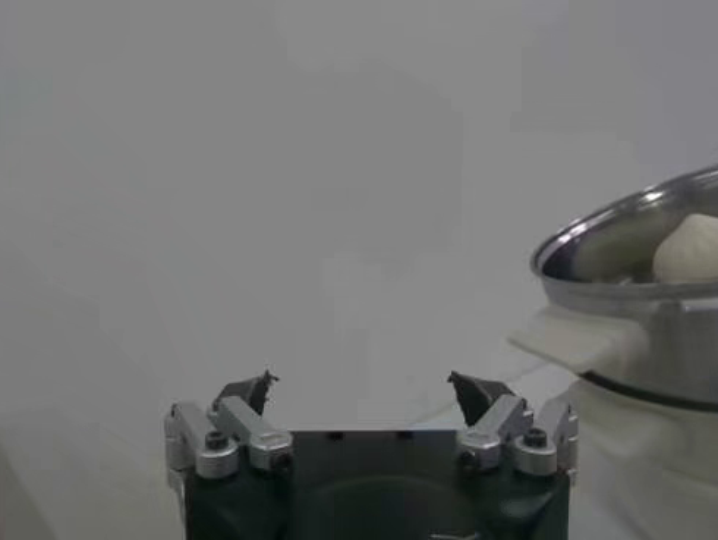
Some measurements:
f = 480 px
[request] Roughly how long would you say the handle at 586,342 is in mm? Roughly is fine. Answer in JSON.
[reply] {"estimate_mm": 74}
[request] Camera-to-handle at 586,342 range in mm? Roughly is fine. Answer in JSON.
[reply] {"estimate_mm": 268}
